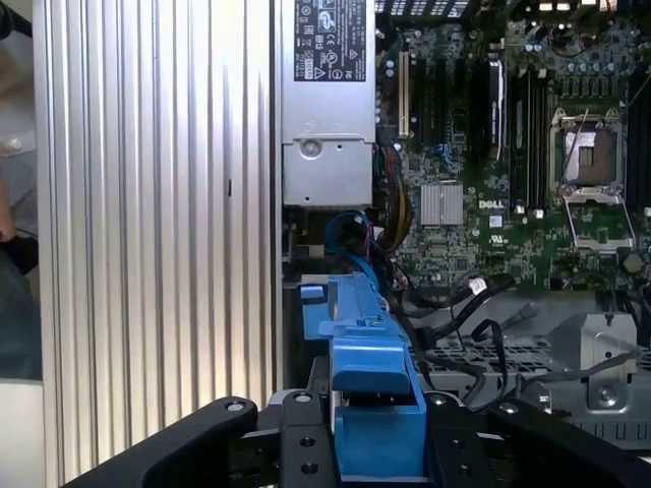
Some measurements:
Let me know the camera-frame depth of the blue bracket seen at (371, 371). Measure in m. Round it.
0.11 m.
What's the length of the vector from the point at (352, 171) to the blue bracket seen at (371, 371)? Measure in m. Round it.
0.19 m.
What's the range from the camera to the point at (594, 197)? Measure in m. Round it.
0.41 m.
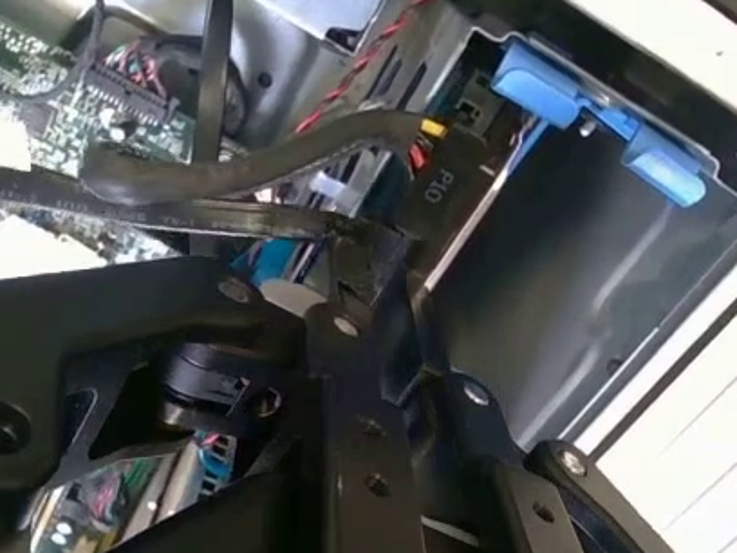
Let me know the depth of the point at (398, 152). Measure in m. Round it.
0.14 m.
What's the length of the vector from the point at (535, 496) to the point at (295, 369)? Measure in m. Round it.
0.04 m.
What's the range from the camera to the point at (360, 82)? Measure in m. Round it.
0.20 m.
